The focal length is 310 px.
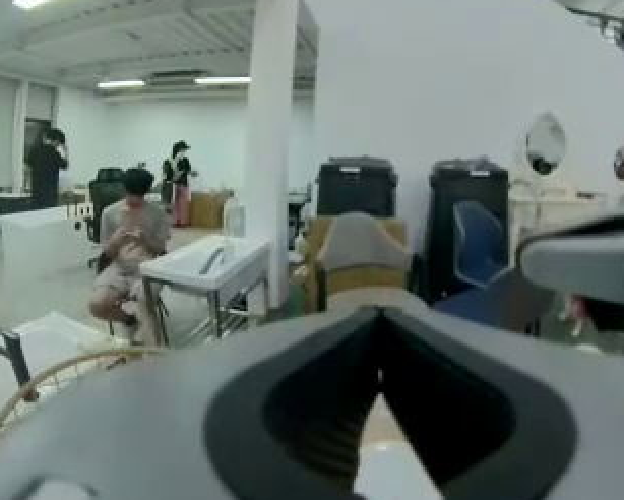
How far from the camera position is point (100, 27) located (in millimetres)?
2509

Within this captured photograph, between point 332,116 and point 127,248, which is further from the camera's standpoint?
point 332,116

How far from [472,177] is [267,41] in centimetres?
174.1

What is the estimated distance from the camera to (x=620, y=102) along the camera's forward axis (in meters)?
1.957

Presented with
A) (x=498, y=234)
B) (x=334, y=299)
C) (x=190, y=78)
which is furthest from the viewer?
(x=190, y=78)

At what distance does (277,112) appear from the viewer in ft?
6.273

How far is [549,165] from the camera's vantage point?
2341 mm

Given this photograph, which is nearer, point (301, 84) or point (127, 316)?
point (127, 316)

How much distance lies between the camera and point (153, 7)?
2.309m

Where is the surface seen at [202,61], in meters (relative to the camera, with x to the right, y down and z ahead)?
(-1.833, -2.789, 4.100)

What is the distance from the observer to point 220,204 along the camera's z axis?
5554 millimetres

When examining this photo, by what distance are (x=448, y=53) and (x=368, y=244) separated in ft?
6.995

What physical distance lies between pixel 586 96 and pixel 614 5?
5.346 m

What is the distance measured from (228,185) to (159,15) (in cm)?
340.4

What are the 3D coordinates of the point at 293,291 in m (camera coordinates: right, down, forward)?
(-0.149, 0.338, 2.567)

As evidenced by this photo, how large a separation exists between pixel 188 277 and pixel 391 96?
2.260 m

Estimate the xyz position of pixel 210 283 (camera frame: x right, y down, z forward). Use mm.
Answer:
(-494, 173, 1539)

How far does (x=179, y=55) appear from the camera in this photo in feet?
13.279

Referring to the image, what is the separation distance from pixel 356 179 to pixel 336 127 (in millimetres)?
929

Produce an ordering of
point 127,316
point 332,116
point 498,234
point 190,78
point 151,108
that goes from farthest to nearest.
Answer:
point 151,108, point 190,78, point 332,116, point 127,316, point 498,234

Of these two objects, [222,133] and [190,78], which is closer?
[190,78]

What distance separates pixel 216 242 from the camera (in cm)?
209.1

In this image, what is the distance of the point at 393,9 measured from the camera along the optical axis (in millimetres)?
2245
